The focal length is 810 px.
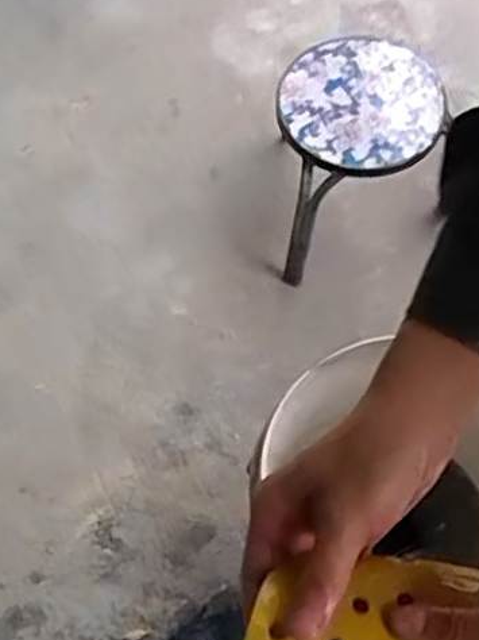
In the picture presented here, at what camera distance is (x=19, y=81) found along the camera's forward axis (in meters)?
1.373

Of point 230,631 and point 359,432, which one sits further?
point 230,631

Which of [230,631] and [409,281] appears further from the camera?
[409,281]

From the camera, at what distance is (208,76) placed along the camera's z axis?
1.392m

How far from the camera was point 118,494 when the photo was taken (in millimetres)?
1081

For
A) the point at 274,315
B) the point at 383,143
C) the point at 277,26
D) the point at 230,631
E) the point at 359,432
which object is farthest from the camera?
the point at 277,26

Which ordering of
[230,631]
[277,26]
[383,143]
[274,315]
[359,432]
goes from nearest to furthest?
[359,432], [230,631], [383,143], [274,315], [277,26]

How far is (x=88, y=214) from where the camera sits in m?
1.266

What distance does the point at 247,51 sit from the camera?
4.610 ft

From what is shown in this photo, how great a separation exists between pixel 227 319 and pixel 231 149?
290 millimetres

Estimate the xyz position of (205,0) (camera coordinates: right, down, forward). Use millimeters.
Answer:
(-56, -520, 1453)

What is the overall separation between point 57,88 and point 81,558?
0.763m

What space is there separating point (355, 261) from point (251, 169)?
8.86 inches

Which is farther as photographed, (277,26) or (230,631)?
(277,26)

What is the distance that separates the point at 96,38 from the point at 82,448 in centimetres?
72.0

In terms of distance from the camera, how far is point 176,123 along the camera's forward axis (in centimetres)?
135.7

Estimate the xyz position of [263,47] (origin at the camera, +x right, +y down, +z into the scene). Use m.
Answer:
(0.040, -0.435, 1.412)

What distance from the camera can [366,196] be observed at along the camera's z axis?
1289mm

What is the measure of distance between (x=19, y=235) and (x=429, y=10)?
2.631 ft

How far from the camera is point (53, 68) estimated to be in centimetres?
139.0

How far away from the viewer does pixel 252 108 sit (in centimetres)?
136.1

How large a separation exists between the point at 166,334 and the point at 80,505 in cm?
28.0

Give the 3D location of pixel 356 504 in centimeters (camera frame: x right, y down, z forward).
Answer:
(5.3, 8.3, 35.6)
